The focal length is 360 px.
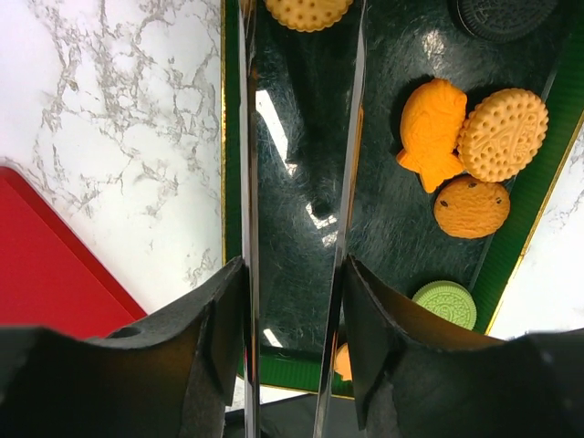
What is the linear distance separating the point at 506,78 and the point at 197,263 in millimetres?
228

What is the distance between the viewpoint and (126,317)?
0.289 m

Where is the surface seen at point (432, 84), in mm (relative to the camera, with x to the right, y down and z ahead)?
(68, -68, 178)

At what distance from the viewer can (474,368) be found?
42 mm

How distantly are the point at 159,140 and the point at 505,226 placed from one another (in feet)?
0.733

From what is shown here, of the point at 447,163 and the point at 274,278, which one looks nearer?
the point at 447,163

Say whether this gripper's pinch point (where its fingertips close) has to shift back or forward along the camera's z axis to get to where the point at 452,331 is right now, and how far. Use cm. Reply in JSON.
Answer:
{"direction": "back", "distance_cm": 7.4}

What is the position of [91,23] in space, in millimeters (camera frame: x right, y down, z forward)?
(-116, -111, 199)

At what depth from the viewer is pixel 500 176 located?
0.637 ft

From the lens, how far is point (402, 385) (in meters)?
0.061

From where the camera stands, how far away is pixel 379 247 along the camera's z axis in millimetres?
241

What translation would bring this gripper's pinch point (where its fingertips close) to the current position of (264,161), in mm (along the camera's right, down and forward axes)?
(-19, -55, 73)

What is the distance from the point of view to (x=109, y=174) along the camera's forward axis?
0.240 meters

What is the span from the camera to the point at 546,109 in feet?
0.590

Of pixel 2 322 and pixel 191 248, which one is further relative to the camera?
pixel 2 322

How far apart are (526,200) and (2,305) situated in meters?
0.406

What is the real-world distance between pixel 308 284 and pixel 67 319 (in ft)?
0.700

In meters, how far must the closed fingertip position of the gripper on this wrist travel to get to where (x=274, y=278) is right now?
0.116

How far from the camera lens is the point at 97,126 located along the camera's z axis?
0.226 metres

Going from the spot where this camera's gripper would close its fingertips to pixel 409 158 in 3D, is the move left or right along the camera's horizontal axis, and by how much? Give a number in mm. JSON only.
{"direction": "right", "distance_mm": 64}

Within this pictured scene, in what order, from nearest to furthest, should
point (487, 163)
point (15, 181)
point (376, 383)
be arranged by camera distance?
point (376, 383) < point (487, 163) < point (15, 181)

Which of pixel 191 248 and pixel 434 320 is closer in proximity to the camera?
pixel 434 320

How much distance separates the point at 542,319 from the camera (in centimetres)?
25.8

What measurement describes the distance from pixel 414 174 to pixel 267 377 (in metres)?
0.195

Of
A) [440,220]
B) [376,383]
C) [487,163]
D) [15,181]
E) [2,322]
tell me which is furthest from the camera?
[2,322]

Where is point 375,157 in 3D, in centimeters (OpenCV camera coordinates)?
(4.7, -3.8, 21.4)
